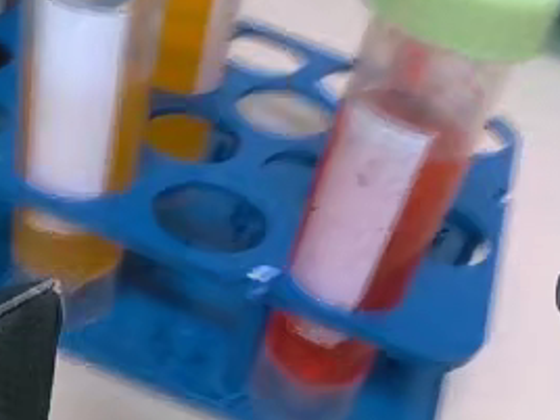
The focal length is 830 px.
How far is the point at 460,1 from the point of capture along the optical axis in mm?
141

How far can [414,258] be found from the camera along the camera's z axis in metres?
0.175

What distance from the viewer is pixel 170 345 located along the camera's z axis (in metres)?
0.210

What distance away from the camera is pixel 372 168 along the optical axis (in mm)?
163

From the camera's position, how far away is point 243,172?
0.701ft

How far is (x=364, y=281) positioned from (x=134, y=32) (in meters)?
0.069

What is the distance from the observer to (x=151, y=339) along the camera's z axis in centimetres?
21.1

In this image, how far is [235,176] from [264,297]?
1.67 inches

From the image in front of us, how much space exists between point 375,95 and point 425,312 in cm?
5.4

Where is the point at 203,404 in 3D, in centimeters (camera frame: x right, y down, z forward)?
(-1.9, 4.8, 20.0)

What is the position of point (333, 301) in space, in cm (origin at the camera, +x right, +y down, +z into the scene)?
(1.2, 2.0, 17.9)

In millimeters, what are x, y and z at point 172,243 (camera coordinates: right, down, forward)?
(-24, 8, 182)

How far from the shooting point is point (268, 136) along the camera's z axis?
232 millimetres

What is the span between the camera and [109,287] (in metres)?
0.210

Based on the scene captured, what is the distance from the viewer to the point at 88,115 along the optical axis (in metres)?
0.176
